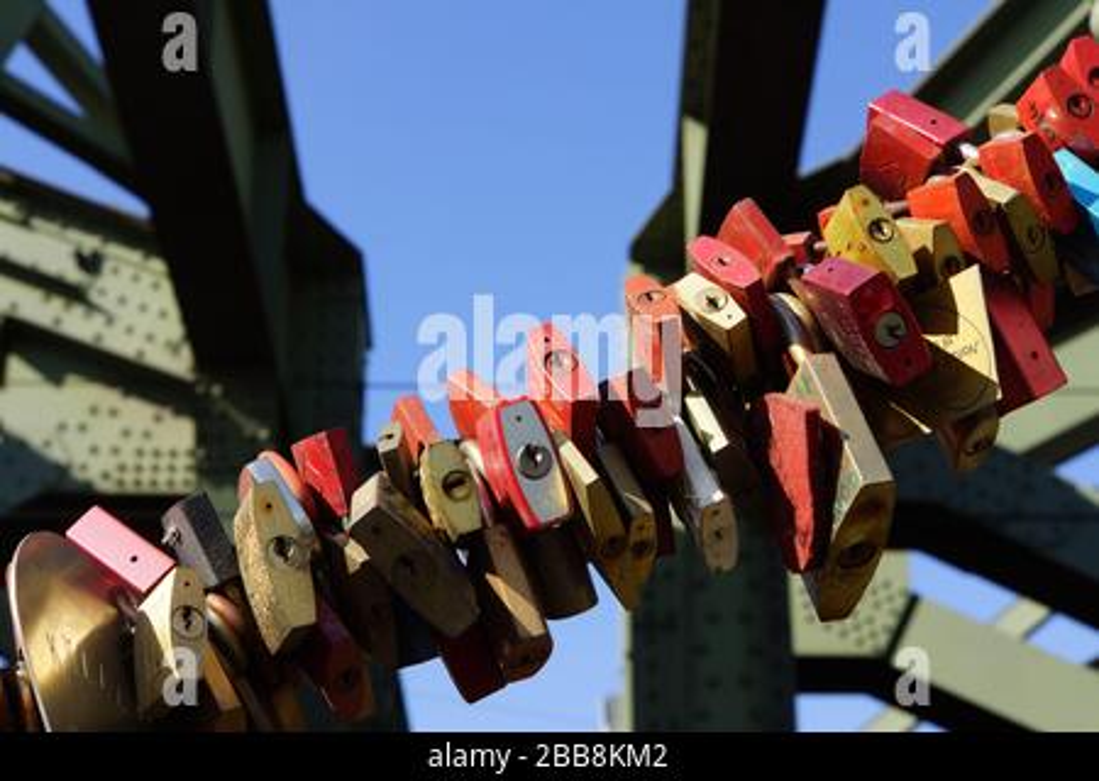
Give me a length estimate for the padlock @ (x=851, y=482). around 7.9 cm
